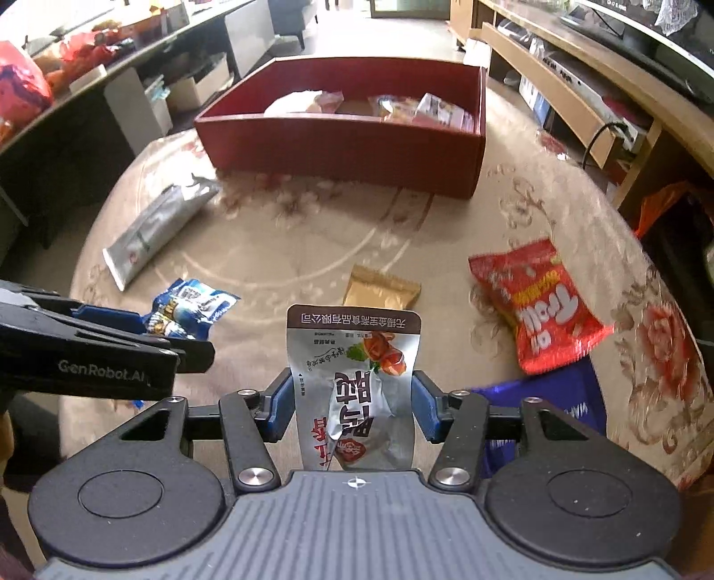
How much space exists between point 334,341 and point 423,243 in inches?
5.88

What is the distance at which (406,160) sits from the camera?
26.1 centimetres

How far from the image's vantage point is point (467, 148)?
0.231m

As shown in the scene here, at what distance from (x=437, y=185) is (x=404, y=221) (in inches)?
1.83

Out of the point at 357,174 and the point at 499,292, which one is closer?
the point at 499,292

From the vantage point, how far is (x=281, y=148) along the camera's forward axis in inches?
11.34

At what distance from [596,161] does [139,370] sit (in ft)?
1.694

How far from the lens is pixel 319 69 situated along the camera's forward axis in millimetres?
363

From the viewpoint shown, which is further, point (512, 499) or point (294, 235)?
point (294, 235)

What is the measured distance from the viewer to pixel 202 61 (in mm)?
794

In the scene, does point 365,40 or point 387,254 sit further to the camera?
point 365,40

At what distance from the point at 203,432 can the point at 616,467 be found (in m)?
0.108

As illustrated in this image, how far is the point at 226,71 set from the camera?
871 mm

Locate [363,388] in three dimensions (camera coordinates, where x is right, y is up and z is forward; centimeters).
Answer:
(0.3, -3.6, 13.4)

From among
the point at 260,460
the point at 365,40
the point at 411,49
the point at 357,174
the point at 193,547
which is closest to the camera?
the point at 193,547

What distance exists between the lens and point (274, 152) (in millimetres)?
293

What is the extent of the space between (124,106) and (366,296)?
2.104ft

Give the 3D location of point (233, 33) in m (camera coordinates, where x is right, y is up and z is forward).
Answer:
(-0.438, 0.945, 0.826)

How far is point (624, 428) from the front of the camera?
0.546 ft

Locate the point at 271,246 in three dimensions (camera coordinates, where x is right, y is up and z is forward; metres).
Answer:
(-0.071, 0.046, 0.268)

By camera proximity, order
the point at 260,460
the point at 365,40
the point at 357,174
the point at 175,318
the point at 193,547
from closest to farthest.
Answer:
the point at 193,547 → the point at 260,460 → the point at 175,318 → the point at 357,174 → the point at 365,40

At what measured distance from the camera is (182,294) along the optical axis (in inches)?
7.32

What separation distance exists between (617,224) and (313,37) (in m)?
2.147
